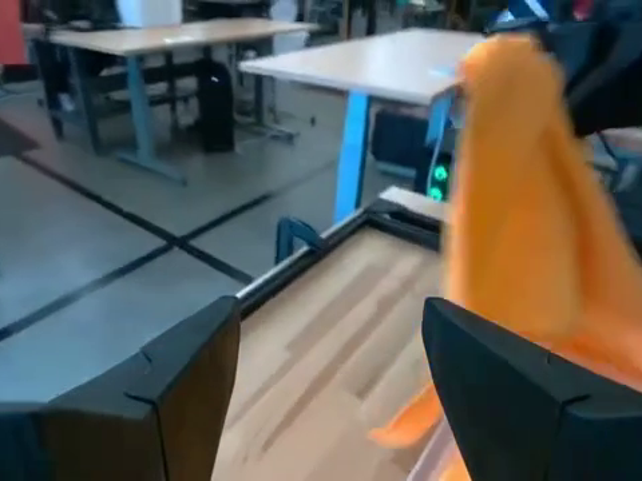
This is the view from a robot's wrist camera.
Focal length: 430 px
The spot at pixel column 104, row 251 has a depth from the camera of 2.15 metres.
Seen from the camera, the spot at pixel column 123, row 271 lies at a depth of 2.02 metres.
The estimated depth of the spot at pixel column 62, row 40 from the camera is 2.65 metres.
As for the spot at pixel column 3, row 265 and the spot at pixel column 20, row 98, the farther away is the spot at pixel column 20, row 98.
